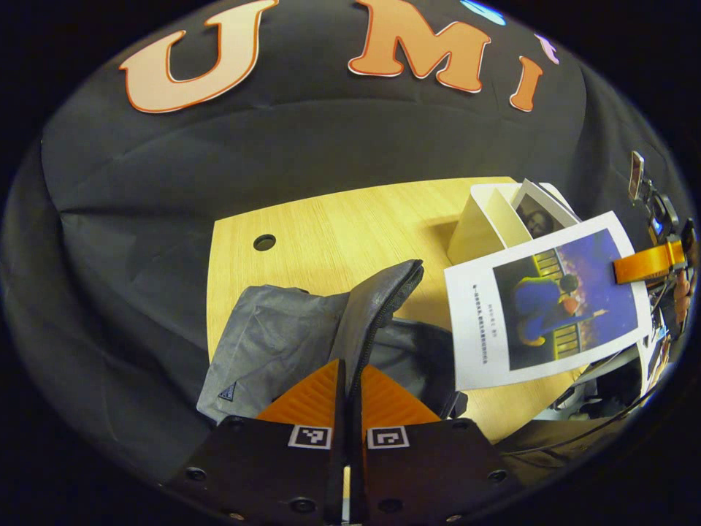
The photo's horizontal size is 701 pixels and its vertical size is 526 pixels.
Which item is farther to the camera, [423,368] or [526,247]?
[423,368]

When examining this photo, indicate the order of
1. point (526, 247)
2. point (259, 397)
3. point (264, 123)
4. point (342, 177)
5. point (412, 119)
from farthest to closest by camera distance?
point (342, 177)
point (412, 119)
point (264, 123)
point (259, 397)
point (526, 247)

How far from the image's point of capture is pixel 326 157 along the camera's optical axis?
0.530 m

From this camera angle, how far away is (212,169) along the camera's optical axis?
43.9 centimetres

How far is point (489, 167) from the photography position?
2.305ft

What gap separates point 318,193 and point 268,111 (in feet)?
1.020

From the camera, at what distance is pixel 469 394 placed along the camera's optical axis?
1.062 ft

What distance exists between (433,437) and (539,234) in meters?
0.514

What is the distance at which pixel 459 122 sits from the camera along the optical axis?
1.676 ft

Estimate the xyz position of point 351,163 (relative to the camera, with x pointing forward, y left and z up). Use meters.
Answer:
(0.570, -0.004, 0.301)

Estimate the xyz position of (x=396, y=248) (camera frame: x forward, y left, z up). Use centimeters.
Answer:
(54.5, -10.8, 3.9)

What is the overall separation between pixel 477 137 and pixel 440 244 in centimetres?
44.0

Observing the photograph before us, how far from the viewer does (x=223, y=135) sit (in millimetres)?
375

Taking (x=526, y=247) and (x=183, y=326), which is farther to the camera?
(x=183, y=326)

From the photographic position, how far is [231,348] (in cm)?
32.7

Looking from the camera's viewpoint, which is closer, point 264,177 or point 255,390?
point 255,390

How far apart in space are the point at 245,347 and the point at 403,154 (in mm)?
652

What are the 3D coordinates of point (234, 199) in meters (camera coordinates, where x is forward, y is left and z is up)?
(0.545, 0.307, 0.195)

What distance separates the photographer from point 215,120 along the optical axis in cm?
33.3

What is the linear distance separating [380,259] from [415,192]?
0.318 m

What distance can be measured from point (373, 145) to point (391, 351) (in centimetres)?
54.3

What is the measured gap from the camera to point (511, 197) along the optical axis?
43.5cm

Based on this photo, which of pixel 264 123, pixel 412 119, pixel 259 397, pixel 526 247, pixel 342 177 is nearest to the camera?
pixel 526 247
